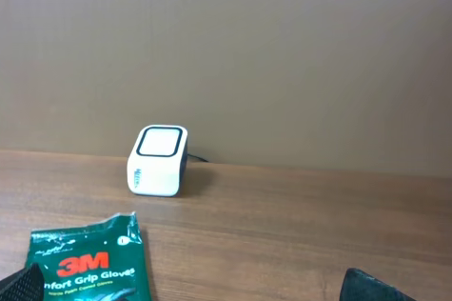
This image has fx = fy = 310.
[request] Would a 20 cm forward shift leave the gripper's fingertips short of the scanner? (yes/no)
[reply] yes
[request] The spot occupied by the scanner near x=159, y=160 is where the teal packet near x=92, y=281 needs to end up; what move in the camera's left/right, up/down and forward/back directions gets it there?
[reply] 5.1 cm right, 13.2 cm up, 18.1 cm forward
